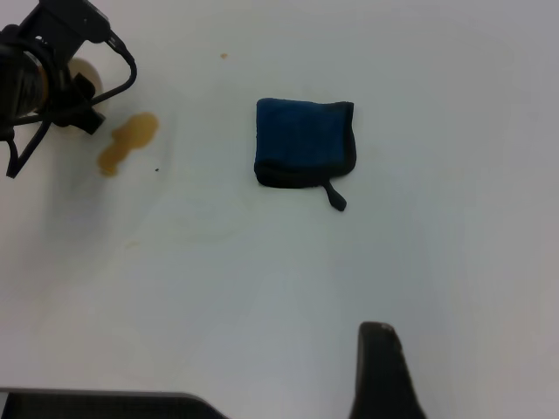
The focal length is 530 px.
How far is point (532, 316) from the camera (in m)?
0.48
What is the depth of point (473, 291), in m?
0.50
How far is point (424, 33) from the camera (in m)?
0.69
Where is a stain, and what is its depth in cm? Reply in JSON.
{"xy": [136, 133], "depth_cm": 62.6}
